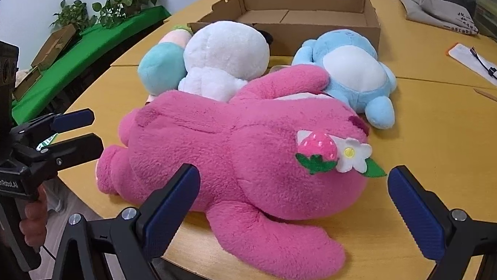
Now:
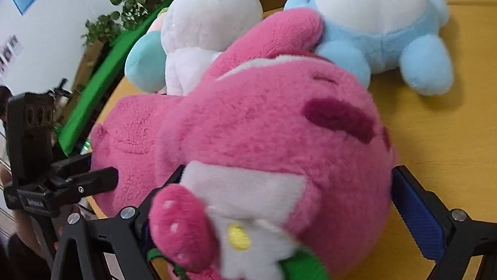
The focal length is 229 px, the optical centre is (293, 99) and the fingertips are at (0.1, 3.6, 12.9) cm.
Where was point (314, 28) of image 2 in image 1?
[325, 80]
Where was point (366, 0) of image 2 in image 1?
[355, 71]
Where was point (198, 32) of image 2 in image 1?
[228, 59]
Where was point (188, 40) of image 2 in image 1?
[217, 63]
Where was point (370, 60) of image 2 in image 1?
[349, 104]
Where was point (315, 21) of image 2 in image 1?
[326, 76]
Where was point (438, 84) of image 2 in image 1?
[385, 123]
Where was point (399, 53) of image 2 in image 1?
[366, 104]
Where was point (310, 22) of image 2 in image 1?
[324, 76]
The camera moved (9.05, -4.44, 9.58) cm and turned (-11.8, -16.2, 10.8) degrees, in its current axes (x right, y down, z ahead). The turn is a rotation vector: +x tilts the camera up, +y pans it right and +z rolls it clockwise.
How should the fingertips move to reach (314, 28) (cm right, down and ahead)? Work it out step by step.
Match in image 1: (325, 80)
Lens distortion: small
Corrected for the turn = (325, 80) rotated by (11.8, 16.2, -10.8) degrees = (389, 14)
Shift in x = 389 - 314 = 75 px
Pixels from centre = 389 - 293 = 96 px
Depth = (focal length × move right - pixels from centre × move ahead) / shift = (229 × 9.05 - 96 × 9.58) / 75 = (2072.45 - 919.68) / 75 = 1152.77 / 75 = 15.4 cm
Right of the camera ≈ 1.4 cm
Down from the camera ≈ -4.9 cm
From the fingertips = (right, down, depth) - fingertips = (1.4, -4.9, 15.4) - (0.1, 3.6, 12.9) = (1.3, -8.5, 2.5) cm
Is that point where the fingertips would close? no
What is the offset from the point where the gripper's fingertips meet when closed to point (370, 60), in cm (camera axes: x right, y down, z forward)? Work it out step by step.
Match in image 1: (349, 104)
Lens distortion: small
Corrected for the turn = (349, 104) rotated by (11.8, 16.2, -10.8) degrees = (422, 35)
Shift in x = 422 - 370 = 52 px
Pixels from centre = 422 - 293 = 129 px
Depth = (focal length × move right - pixels from centre × move ahead) / shift = (229 × 9.05 - 129 × 9.58) / 52 = (2072.45 - 1235.82) / 52 = 836.63 / 52 = 16.1 cm
Right of the camera ≈ 5.7 cm
Down from the camera ≈ -2.8 cm
From the fingertips = (right, down, depth) - fingertips = (5.7, -2.8, 16.1) - (0.1, 3.6, 12.9) = (5.6, -6.4, 3.2) cm
Is that point where the fingertips would close? no
